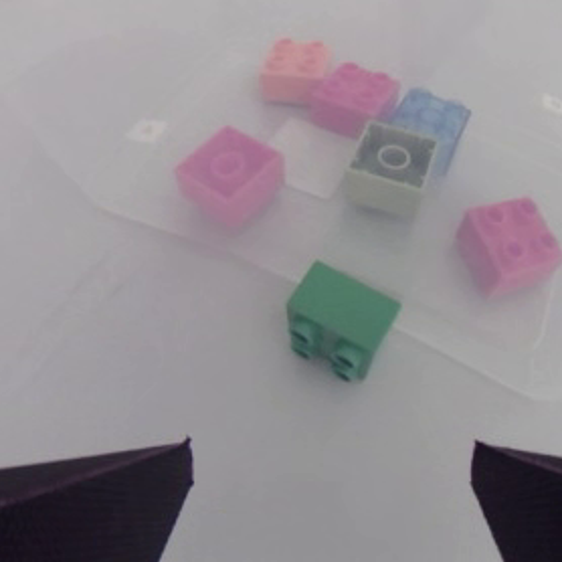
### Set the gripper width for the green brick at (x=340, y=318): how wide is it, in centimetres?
3.2 centimetres

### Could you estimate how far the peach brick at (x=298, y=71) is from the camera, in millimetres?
196 millimetres

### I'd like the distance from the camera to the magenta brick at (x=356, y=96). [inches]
7.5 inches

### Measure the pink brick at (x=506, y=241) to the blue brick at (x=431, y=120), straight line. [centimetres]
6.7 centimetres

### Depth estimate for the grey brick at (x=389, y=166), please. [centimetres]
17.4 centimetres

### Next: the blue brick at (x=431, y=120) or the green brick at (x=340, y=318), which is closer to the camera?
the green brick

